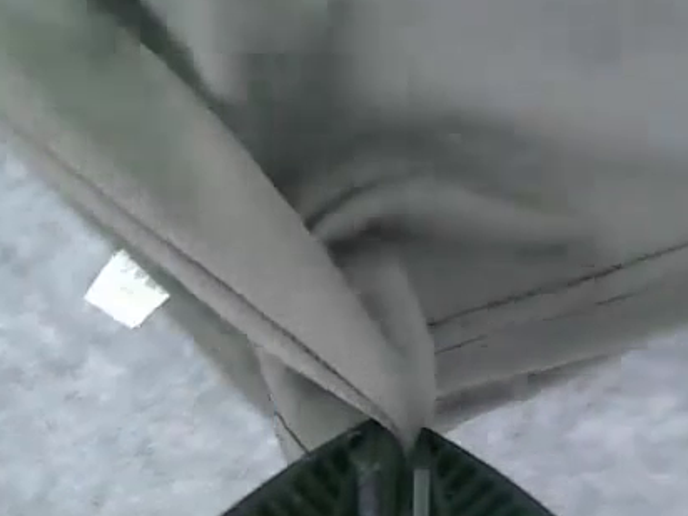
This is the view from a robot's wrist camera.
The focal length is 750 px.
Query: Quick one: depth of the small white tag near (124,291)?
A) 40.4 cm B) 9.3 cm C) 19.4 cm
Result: C
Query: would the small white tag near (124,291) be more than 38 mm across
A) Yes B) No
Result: B
